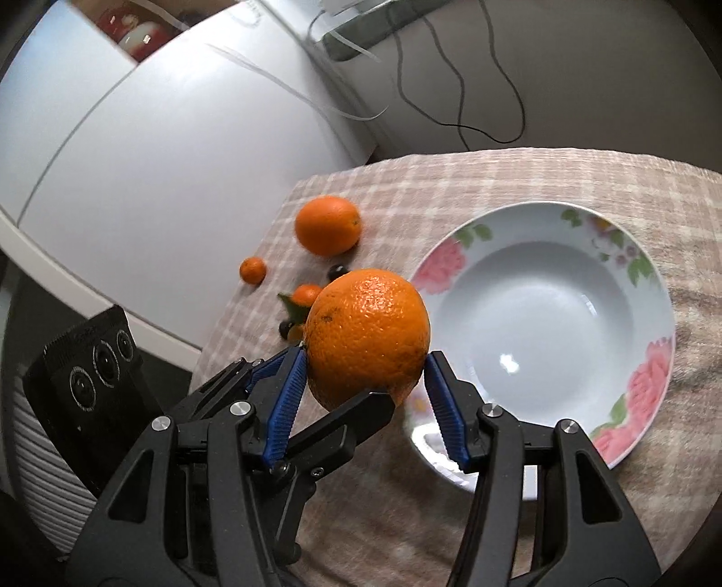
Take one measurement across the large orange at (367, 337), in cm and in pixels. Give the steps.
Real size ≈ 5.6 cm
Edges: (305, 343), (429, 333)
Apparent size = √((429 - 305)² + (343 - 333)²) = 124 px
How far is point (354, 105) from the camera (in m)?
0.568
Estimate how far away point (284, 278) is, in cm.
34.1
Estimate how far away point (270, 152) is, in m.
0.458
